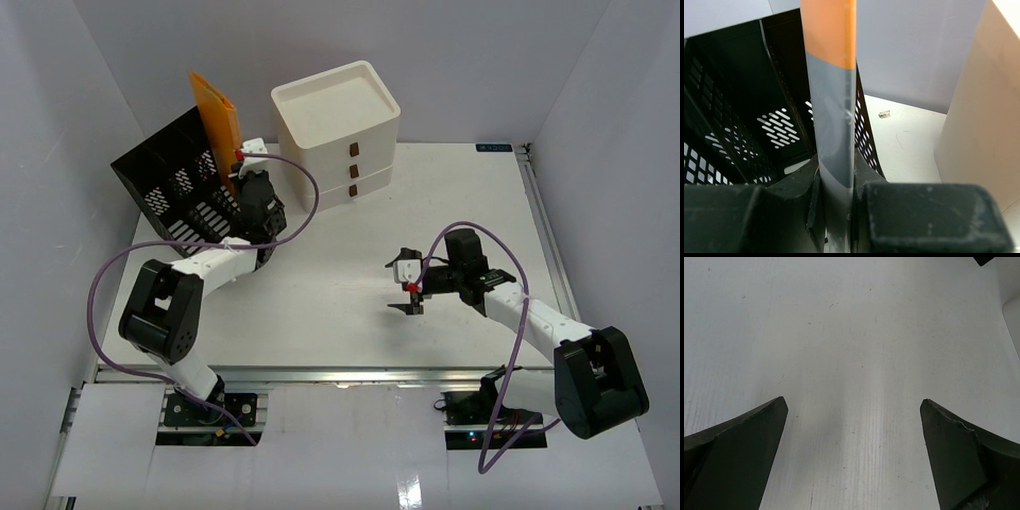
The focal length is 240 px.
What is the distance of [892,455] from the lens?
260 mm

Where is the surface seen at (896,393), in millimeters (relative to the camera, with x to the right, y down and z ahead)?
(50, 12, 274)

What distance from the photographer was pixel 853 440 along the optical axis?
0.248 m

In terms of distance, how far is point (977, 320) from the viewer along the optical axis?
1.121 ft

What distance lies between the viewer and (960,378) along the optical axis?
1.022ft

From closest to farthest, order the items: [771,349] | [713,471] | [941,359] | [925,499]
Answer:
1. [713,471]
2. [771,349]
3. [925,499]
4. [941,359]

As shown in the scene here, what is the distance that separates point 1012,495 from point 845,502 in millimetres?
199

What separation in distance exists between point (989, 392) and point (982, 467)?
0.960ft

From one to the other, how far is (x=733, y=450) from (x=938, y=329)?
28.7 cm

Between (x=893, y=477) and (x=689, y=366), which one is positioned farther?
(x=893, y=477)

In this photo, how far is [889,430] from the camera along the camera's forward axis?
0.264 meters

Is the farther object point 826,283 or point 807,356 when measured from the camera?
point 826,283

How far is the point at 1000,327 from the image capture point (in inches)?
14.05

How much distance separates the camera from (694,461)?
7.3cm

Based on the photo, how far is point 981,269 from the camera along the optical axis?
366 mm

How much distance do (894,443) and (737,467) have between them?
192 millimetres

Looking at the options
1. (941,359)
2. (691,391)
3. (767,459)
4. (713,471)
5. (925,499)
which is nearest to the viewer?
(713,471)

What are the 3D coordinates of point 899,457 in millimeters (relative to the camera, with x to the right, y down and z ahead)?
(52, 80, 262)

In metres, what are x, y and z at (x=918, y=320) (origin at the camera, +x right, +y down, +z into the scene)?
(0.086, -0.080, 0.305)

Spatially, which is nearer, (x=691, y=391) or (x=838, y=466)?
(x=691, y=391)

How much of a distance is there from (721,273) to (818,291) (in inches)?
3.68

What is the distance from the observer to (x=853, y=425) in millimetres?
251

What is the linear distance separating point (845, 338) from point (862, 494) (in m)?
0.160
